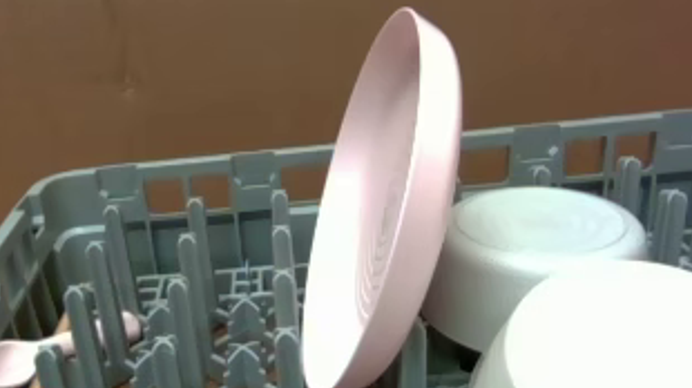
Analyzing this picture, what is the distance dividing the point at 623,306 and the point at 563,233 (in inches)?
3.26

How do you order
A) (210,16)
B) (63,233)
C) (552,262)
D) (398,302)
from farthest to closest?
(210,16) → (63,233) → (552,262) → (398,302)

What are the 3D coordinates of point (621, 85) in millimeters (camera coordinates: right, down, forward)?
(208, -82, 609)

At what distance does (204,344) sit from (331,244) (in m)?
0.096

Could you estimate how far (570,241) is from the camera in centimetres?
36.1

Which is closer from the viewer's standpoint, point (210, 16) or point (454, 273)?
point (454, 273)

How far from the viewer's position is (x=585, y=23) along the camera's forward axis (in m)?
0.590

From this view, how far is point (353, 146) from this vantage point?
1.384 feet

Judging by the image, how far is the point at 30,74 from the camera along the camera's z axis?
1.861ft

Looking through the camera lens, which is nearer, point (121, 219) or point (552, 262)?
point (552, 262)

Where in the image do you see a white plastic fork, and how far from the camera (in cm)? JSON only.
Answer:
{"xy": [16, 362], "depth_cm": 34.2}

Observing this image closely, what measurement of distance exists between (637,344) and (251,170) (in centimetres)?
28.0

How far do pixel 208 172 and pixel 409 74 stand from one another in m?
0.174

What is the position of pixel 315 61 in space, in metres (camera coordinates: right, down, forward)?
(-0.026, -0.103, 0.581)

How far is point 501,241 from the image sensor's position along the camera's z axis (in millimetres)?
365

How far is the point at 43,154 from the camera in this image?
59.3 centimetres

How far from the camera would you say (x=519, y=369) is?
10.79 inches

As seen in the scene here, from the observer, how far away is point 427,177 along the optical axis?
26.7 cm
